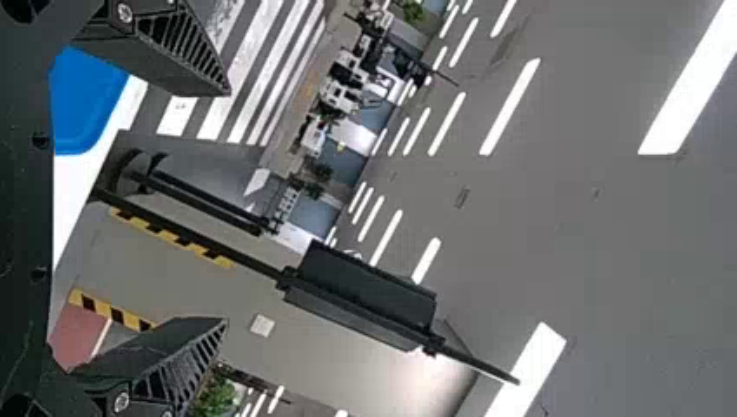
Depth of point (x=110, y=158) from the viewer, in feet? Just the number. 7
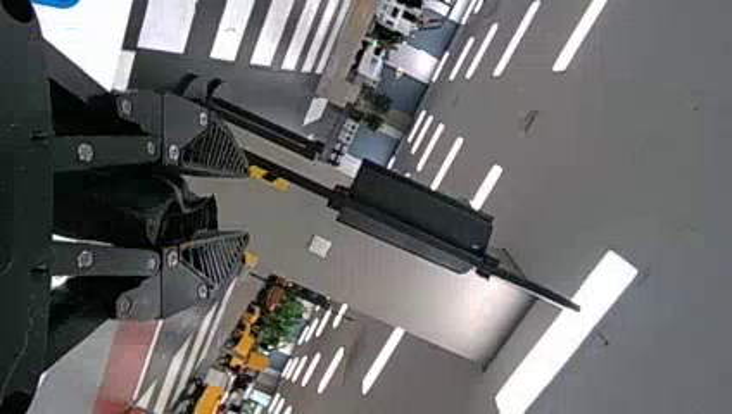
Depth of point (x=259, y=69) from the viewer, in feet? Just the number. 11
